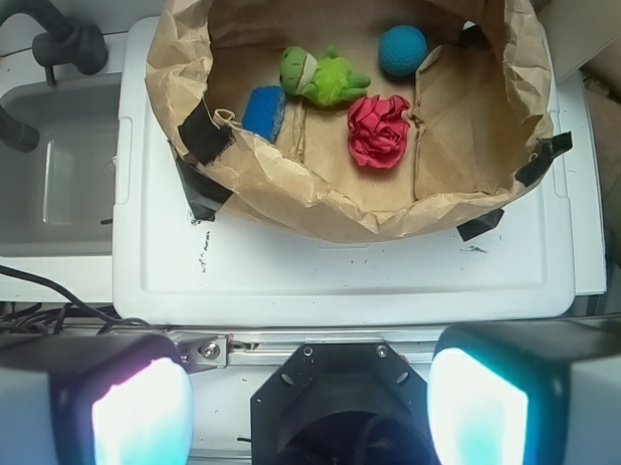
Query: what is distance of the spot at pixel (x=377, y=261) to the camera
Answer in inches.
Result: 11.1 inches
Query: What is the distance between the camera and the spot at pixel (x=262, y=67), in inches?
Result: 11.5 inches
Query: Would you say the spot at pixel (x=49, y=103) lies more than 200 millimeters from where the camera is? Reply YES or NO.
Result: YES
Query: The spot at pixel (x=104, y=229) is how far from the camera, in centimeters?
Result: 34.5 centimeters
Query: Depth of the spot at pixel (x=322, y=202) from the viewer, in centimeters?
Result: 16.4 centimeters
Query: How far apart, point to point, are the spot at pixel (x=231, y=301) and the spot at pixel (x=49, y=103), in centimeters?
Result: 29.2 centimeters
